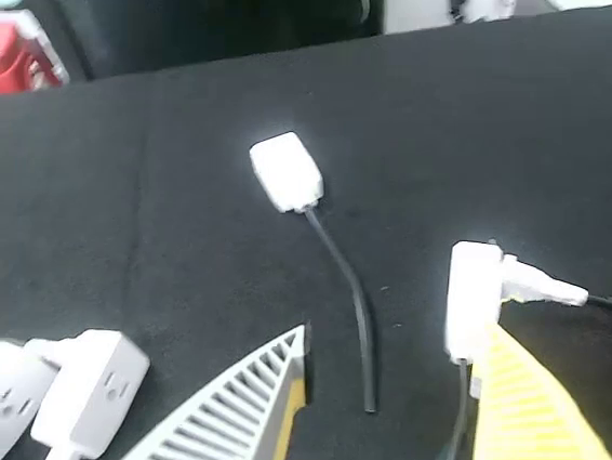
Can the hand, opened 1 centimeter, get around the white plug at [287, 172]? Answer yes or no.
no
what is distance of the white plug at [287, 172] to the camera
about 29.6 centimeters
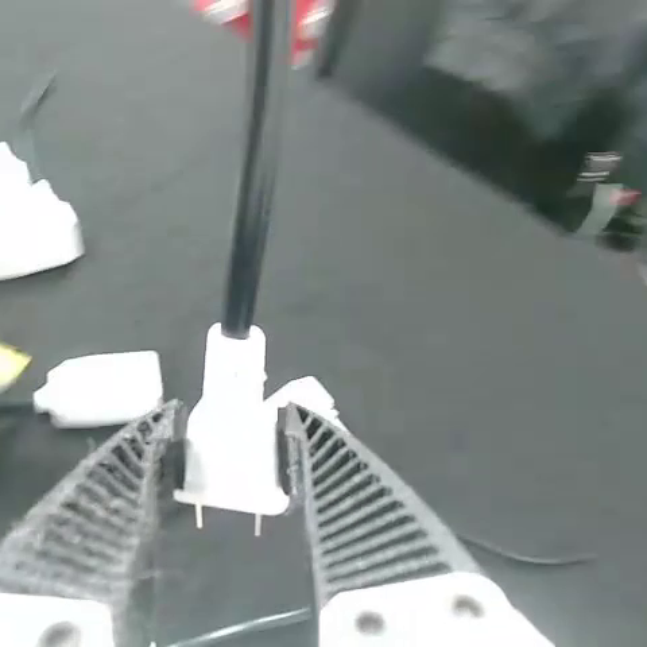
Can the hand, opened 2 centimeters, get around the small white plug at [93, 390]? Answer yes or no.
no
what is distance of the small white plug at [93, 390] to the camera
about 30.6 centimeters
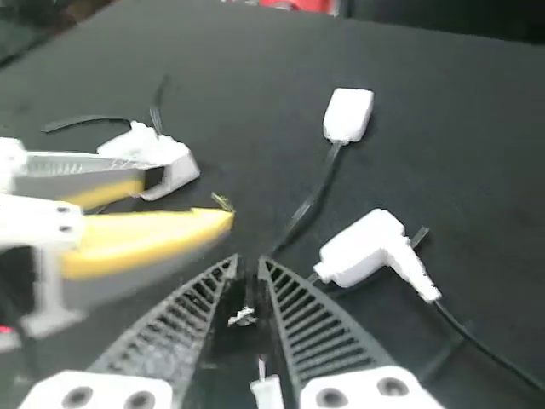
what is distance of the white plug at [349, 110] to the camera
about 31.3 centimeters
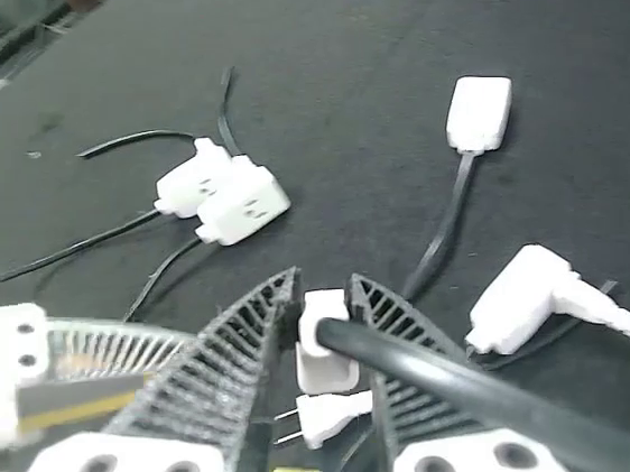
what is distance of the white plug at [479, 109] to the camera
about 31.6 centimeters
